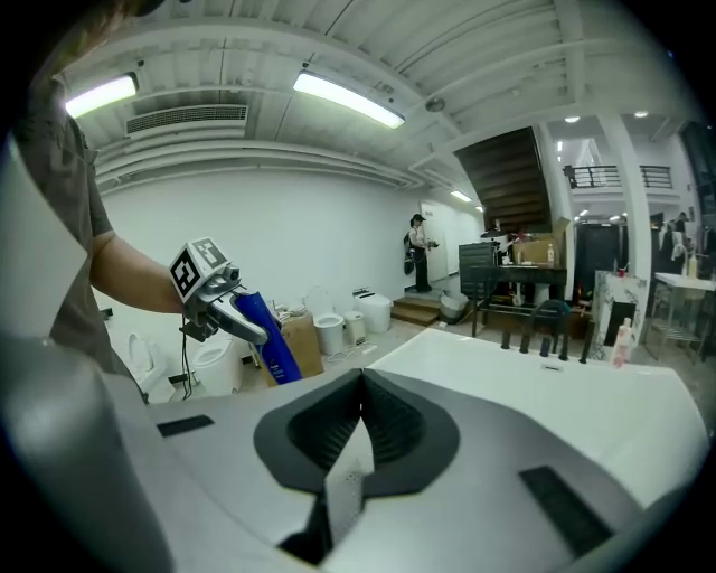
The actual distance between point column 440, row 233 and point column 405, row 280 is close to 6.3 feet.
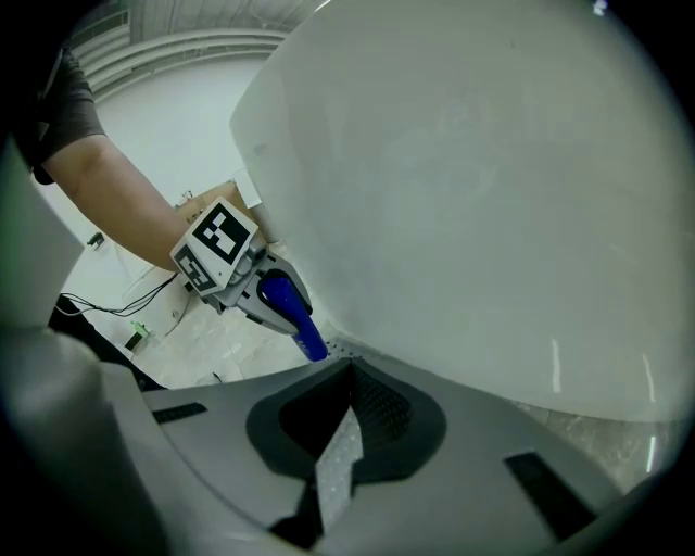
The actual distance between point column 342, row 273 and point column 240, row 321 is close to 2.2 feet.
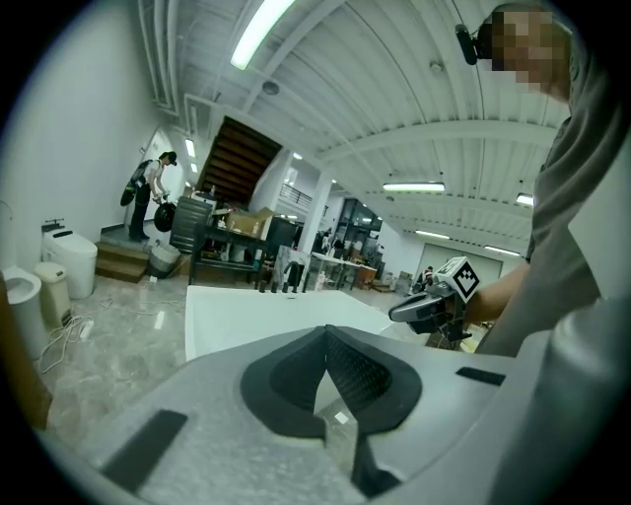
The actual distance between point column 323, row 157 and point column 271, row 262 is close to 7.8 feet.
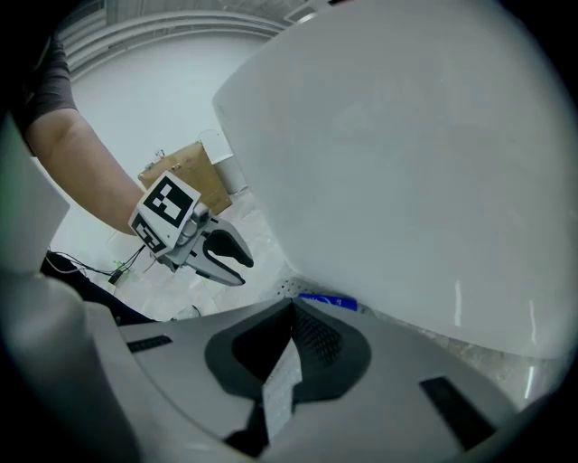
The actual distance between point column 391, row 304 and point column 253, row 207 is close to 3.4 feet.
